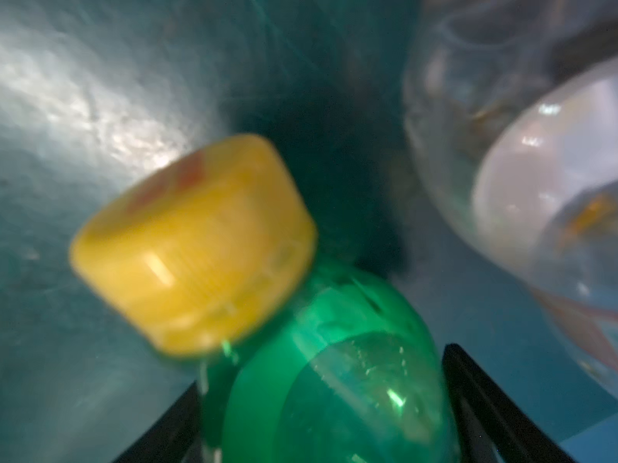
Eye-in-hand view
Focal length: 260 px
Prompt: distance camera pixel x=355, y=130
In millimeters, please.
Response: 69

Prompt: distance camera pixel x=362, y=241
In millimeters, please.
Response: 90

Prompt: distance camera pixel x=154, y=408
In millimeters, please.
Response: 131

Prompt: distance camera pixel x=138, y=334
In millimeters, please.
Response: 102

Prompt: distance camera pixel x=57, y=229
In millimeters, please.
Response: 77

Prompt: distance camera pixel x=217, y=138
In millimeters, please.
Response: 67

